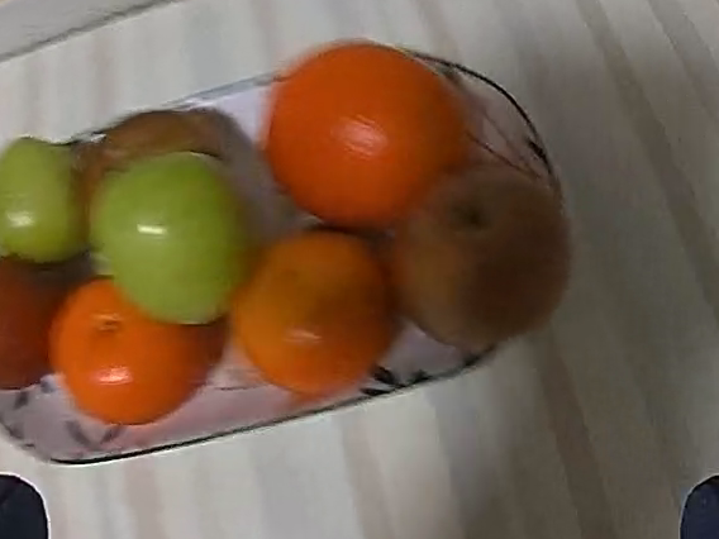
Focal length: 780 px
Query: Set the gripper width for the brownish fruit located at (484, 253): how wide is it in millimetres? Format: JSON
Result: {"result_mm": 57}
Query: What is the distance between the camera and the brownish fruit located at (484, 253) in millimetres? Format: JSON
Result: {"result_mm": 243}
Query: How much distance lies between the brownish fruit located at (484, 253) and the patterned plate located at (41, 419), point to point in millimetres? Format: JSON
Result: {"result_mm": 200}
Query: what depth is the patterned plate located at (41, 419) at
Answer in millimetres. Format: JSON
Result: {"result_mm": 307}
